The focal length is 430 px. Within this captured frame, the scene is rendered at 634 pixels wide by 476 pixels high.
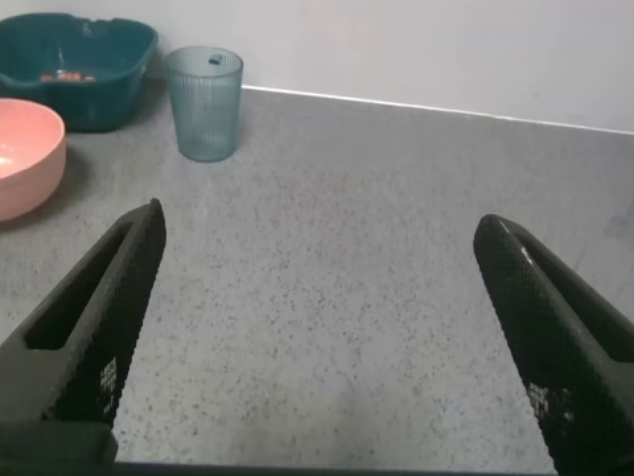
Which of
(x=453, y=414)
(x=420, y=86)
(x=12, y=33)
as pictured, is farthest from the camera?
(x=420, y=86)

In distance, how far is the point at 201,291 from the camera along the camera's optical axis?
365 mm

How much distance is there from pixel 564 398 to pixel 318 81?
0.639 meters

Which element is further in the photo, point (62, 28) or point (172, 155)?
point (62, 28)

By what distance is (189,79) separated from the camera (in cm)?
42.8

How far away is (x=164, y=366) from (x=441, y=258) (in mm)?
282

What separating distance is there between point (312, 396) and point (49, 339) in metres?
0.258

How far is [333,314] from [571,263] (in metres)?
0.272

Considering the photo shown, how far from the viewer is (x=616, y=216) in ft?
1.786

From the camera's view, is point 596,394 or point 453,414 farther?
point 453,414

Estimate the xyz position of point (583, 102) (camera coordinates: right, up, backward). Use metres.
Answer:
(0.410, 0.210, -0.695)

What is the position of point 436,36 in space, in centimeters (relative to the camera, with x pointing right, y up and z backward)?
(16.9, 28.7, -62.5)

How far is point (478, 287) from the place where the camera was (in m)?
0.419

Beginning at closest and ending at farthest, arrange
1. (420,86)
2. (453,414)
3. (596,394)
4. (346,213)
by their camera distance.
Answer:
(596,394)
(453,414)
(346,213)
(420,86)

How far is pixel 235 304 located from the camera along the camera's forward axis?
0.360 meters

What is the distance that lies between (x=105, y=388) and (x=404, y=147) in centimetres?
56.3

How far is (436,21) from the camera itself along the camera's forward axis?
61.3 cm

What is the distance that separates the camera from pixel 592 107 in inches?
27.65

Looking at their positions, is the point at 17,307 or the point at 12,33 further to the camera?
the point at 12,33

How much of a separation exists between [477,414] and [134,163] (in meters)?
0.427

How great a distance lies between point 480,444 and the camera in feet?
1.004

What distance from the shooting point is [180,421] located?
282 mm

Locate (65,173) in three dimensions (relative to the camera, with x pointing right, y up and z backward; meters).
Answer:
(-0.279, 0.071, -0.454)
